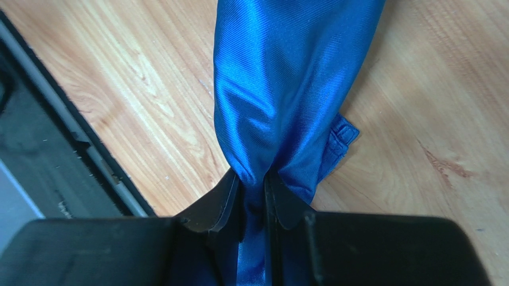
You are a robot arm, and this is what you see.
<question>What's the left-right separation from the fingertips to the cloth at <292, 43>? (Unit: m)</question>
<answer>Roughly 0.017 m to the right for the cloth at <292, 43>.</answer>
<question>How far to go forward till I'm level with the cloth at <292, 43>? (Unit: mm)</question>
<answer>11 mm along the approach axis.</answer>
